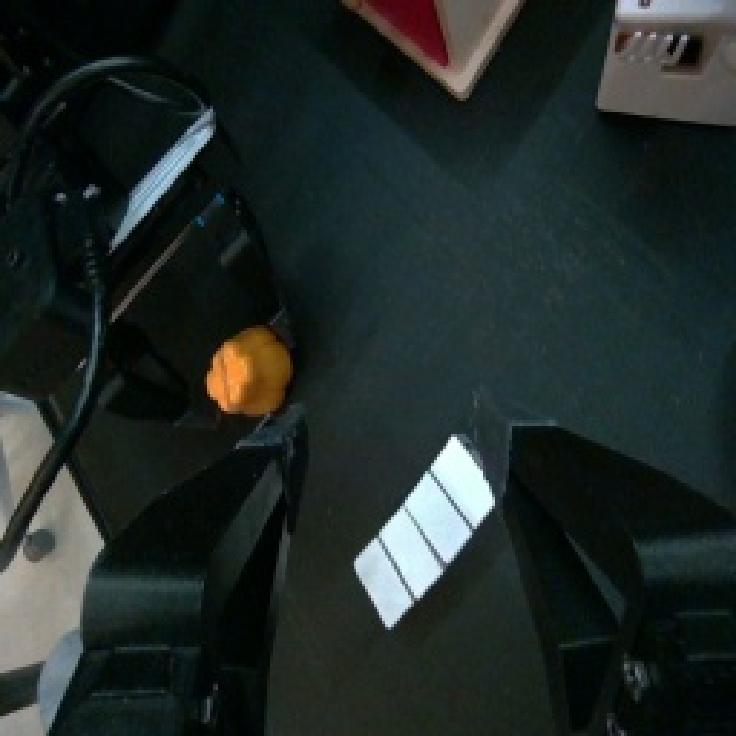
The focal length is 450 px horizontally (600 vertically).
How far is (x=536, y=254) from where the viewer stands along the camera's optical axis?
0.319m

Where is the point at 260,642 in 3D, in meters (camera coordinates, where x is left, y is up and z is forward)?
(0.025, -0.047, 0.103)

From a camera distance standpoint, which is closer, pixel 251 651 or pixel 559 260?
pixel 251 651

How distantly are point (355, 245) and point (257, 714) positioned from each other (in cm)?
30.4

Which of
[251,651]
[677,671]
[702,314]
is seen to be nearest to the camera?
[677,671]

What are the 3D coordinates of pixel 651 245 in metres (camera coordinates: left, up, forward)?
(-0.188, 0.061, 0.296)

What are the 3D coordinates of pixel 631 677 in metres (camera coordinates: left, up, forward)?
(-0.044, -0.039, 0.075)

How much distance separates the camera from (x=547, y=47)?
338 millimetres

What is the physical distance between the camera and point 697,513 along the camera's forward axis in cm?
7.7

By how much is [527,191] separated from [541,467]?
0.266 metres

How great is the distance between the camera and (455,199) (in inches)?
13.58

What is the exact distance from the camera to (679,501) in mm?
81

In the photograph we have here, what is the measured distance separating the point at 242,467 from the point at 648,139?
0.330 meters

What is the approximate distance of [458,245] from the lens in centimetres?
33.9

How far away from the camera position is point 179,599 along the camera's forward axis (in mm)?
70

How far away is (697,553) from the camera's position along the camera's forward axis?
0.072 m

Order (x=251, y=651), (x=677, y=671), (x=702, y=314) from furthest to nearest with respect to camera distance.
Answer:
(x=702, y=314)
(x=251, y=651)
(x=677, y=671)

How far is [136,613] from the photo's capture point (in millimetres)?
70

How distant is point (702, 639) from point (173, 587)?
3.26 inches

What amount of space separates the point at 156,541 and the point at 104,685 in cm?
1.7

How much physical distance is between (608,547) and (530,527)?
0.039 metres

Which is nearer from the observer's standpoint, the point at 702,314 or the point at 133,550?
the point at 133,550

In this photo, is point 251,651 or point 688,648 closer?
point 688,648
